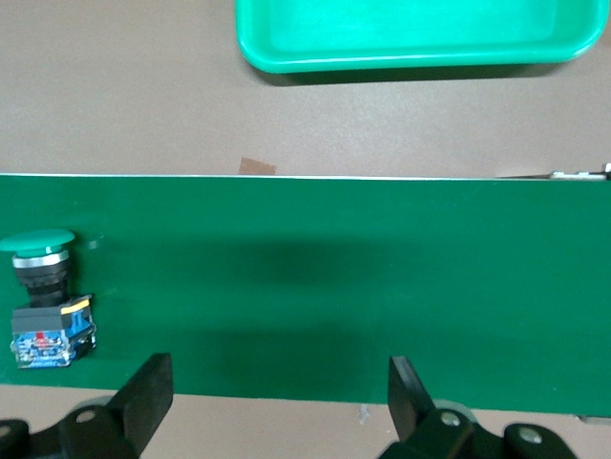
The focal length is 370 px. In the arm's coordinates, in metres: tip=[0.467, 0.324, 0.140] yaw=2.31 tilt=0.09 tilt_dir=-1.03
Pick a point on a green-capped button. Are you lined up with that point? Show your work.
Green-capped button: pixel (41, 243)
Going straight down, the gripper lands at: (300, 312)
Gap right in the image ≈ -0.155 m
Gap up in the image ≈ 0.048 m
Image right, in the arm's axes = (cos(yaw), sin(yaw)) = (cos(2.31), sin(2.31)) = (-0.674, 0.739)
Image up, in the arm's axes = (-sin(yaw), cos(yaw)) = (-0.739, -0.674)
Move = gap right × image right + gap up × image up = -0.155 × (-0.674, 0.739) + 0.048 × (-0.739, -0.674) = (0.069, -0.147) m
New position = tip + move = (0.467, 0.324) + (0.069, -0.147) = (0.536, 0.177) m
Distance to move = √(0.069² + (-0.147)²) = 0.162 m
Lined up (within 0.02 m)? 0.162 ≥ 0.02, so no
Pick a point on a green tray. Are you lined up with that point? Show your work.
Green tray: pixel (281, 287)
Going straight down, the gripper lands at: (300, 312)
Gap right in the image ≈ -0.011 m
Gap up in the image ≈ 0.016 m
Image right, in the arm's axes = (cos(yaw), sin(yaw)) = (cos(2.31), sin(2.31)) = (-0.674, 0.739)
Image up, in the arm's axes = (-sin(yaw), cos(yaw)) = (-0.739, -0.674)
Move = gap right × image right + gap up × image up = -0.011 × (-0.674, 0.739) + 0.016 × (-0.739, -0.674) = (-0.004, -0.019) m
New position = tip + move = (0.467, 0.324) + (-0.004, -0.019) = (0.463, 0.305) m
Distance to move = √((-0.004)² + (-0.019)²) = 0.019 m
Lined up (within 0.02 m)? 0.019 < 0.02, so yes
